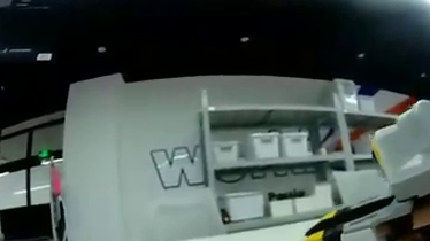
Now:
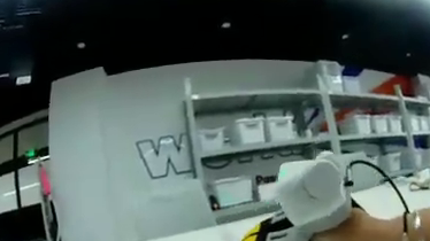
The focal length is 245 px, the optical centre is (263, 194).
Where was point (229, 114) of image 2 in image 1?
[244, 129]
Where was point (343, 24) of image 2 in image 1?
[358, 43]
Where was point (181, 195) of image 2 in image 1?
[192, 206]
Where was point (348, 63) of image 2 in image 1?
[364, 83]
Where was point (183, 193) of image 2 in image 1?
[194, 204]
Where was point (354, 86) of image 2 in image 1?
[369, 106]
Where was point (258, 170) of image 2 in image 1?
[270, 186]
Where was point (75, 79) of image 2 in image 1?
[93, 83]
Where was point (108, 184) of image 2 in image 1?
[120, 189]
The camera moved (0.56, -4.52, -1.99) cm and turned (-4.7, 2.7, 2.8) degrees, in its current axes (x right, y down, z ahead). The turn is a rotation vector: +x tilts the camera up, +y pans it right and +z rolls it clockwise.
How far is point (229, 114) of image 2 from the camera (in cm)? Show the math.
Match in image 1: (244, 129)
Lens distortion: small
Corrected for the turn = (244, 129) rotated by (4.7, -2.7, -2.8) degrees = (228, 108)
Disparity in y = 108 - 114 = -6 px, too small to triangulate
Estimated depth ≈ 277.7 cm
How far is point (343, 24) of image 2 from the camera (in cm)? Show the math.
Match in image 1: (358, 43)
Lens distortion: too large to triangulate
Estimated depth ≈ 239.1 cm
